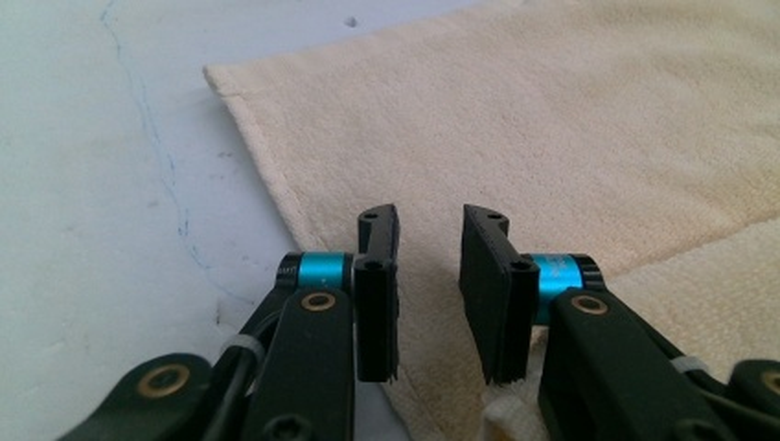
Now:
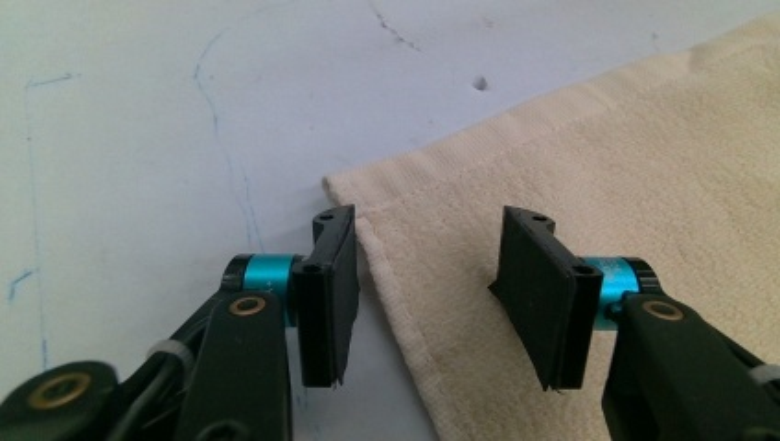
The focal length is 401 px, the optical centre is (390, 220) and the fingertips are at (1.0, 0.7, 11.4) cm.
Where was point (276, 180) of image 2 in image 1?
[172, 88]
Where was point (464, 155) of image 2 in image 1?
[330, 57]
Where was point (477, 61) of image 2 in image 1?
[348, 6]
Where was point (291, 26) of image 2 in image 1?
out of view
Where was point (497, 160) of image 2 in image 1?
[357, 62]
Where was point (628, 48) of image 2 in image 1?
out of view
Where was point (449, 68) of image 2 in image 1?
[324, 11]
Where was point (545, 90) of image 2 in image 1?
[404, 26]
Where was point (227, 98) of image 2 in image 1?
[130, 33]
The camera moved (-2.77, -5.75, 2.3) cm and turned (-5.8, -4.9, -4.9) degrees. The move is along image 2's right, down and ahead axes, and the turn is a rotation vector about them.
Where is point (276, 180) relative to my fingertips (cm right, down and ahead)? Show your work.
Same point in image 1: (172, 88)
Lens distortion: small
Corrected for the turn = (172, 88) rotated by (5.8, 4.9, 4.9) degrees = (220, 31)
Parallax in y = 31 - 180 = -149 px
Pixels from centre = 31 - 220 = -189 px
Depth = (focal length * move down - pixels from centre * move ahead) / parallax = (401 * (-5.75) - (-189) * 2.3) / (-149) = (-2305.75 - (-434.7)) / (-149) = -1871.05 / (-149) = 12.6 cm
Right of the camera = (x - centre x) * depth / focal length = (276 - 390) * 12.6 / 401 = -3.6 cm
Down from the camera = (y - centre y) * depth / focal length = (180 - 220) * 12.6 / 401 = -1.3 cm
From the fingertips = (right, down, depth) - fingertips = (-3.6, -1.3, 12.6) - (1.0, 0.7, 11.4) = (-4.6, -2.0, 1.2) cm
Would the fingertips close on that exact spot? no
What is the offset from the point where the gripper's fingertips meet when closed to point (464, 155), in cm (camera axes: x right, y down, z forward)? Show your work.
Same point in image 1: (330, 57)
Lens distortion: small
Corrected for the turn = (330, 57) rotated by (5.8, 4.9, 4.9) degrees = (379, 6)
Parallax in y = 6 - 155 = -149 px
Pixels from centre = 6 - 220 = -214 px
Depth = (focal length * move down - pixels from centre * move ahead) / parallax = (401 * (-5.75) - (-214) * 2.3) / (-149) = (-2305.75 - (-492.2)) / (-149) = -1813.55 / (-149) = 12.2 cm
Right of the camera = (x - centre x) * depth / focal length = (464 - 390) * 12.2 / 401 = 2.3 cm
Down from the camera = (y - centre y) * depth / focal length = (155 - 220) * 12.2 / 401 = -2.0 cm
From the fingertips = (right, down, depth) - fingertips = (2.3, -2.0, 12.2) - (1.0, 0.7, 11.4) = (1.3, -2.7, 0.8) cm
Would the fingertips close on that exact spot? no
